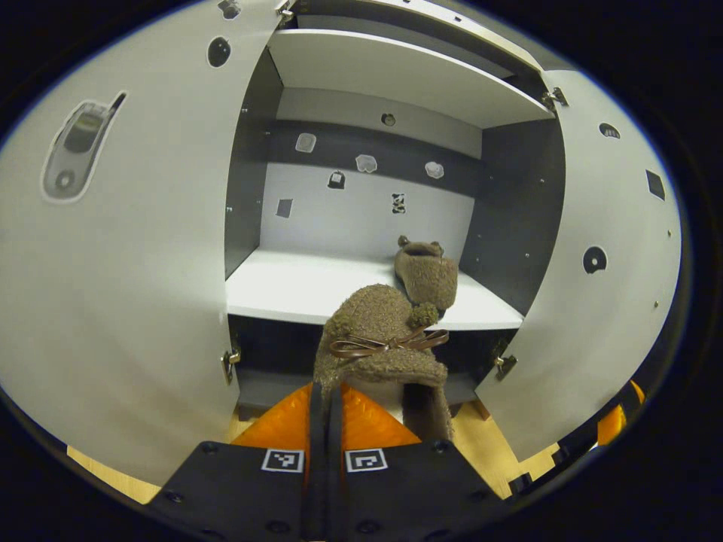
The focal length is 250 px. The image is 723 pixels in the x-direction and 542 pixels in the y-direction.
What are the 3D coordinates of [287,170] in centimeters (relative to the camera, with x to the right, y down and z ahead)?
(-14.5, -23.7, 43.8)

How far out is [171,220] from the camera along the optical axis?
0.412ft

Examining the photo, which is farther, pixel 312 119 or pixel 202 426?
pixel 312 119

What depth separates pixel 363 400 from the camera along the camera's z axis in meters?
0.109

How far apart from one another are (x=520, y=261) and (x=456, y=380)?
29.9cm

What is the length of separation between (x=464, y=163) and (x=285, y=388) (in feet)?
2.126

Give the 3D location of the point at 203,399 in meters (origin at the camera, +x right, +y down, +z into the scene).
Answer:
(-0.167, 0.163, 0.186)

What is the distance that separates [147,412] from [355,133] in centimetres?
56.8

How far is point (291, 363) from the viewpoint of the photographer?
0.417 metres

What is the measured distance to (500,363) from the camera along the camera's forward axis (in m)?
0.357

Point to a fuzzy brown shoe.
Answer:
(382, 343)

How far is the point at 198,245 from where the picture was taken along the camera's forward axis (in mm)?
174

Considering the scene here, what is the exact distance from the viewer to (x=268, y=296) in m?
0.297

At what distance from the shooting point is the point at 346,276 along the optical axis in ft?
1.341

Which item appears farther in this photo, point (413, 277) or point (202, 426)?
point (413, 277)

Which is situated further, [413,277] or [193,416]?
[413,277]

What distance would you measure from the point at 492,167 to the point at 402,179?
22.2cm

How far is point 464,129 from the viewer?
43.9 centimetres
